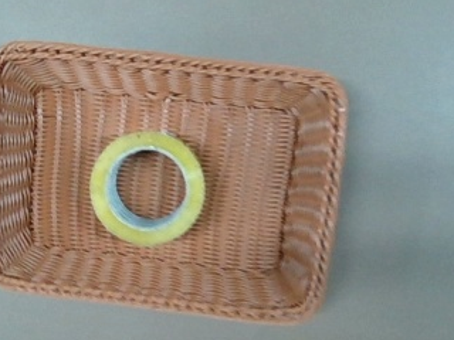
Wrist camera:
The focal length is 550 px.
Operator: Which has the narrower real-world width, the brown basket at (x=263, y=126) or the tape?
A: the brown basket B: the tape
Robot: B: the tape
Operator: Across the image, toward the tape, which way does the brown basket at (x=263, y=126) need to go? Left or right?
A: left B: right
Robot: A: left
Operator: As seen in the frame, should the brown basket at (x=263, y=126) be carried up or down to reach the tape?
A: up B: down
Robot: B: down
